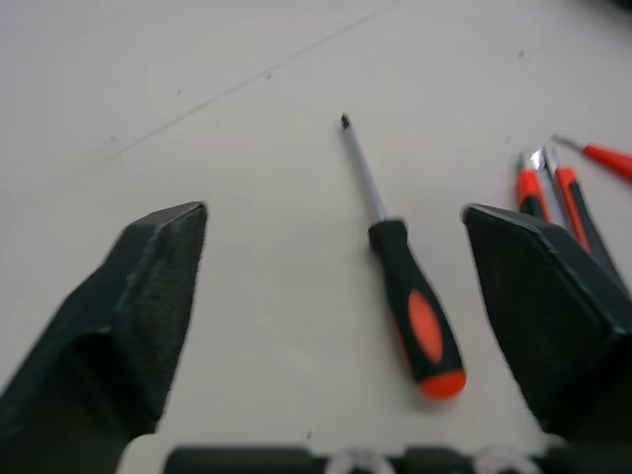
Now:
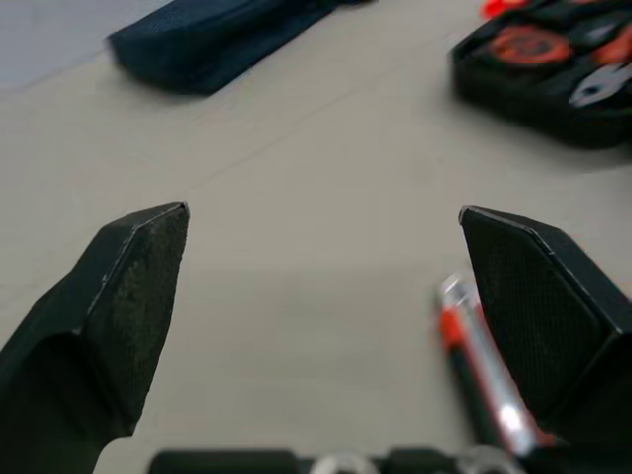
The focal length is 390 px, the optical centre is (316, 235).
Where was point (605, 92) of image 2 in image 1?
out of view
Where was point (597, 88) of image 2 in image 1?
out of view
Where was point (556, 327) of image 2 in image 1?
on the gripper
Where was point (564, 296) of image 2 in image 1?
on the gripper
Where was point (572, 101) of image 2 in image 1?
out of view
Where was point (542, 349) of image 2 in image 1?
on the gripper
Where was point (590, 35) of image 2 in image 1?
out of view
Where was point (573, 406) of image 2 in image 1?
on the gripper
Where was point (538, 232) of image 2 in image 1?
on the gripper
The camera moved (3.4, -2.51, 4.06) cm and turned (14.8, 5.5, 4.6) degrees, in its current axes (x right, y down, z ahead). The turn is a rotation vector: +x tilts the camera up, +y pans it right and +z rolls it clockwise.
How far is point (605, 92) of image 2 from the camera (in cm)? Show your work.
Match in image 1: out of view, so can't triangulate
Depth by eye: about 26.0 cm
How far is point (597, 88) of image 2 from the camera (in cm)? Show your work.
Match in image 1: out of view, so can't triangulate
Depth by eye: about 26.5 cm
